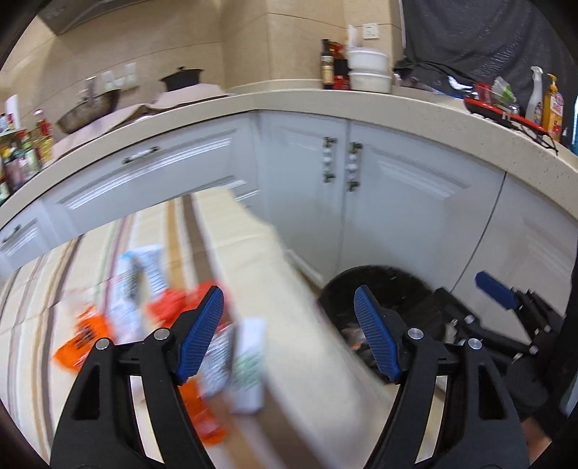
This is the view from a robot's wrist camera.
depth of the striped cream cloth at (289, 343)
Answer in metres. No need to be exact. 0.17
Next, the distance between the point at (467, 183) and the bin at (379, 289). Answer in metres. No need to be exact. 0.31
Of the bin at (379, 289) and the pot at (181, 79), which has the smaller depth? bin
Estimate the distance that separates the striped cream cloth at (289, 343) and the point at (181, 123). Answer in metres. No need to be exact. 0.64
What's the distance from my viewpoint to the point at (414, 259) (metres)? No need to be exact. 0.43
